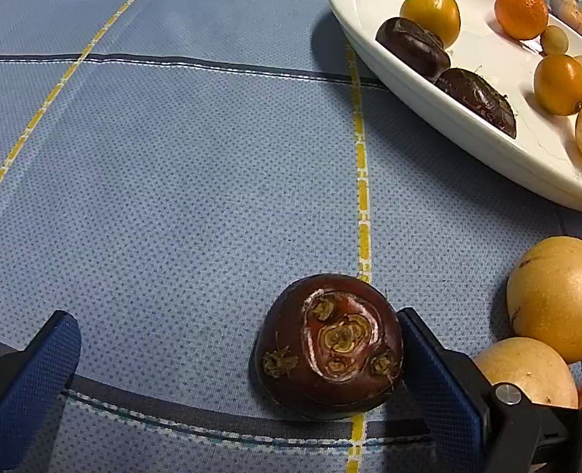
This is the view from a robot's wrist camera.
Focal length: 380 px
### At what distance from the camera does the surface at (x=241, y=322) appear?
It's roughly 11.8 cm from the lens.

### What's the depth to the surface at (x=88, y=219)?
Depth: 12.9 cm.

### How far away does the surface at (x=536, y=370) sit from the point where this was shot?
That's 8.8 cm.

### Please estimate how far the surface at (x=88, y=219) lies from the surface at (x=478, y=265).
15.1 cm or so.

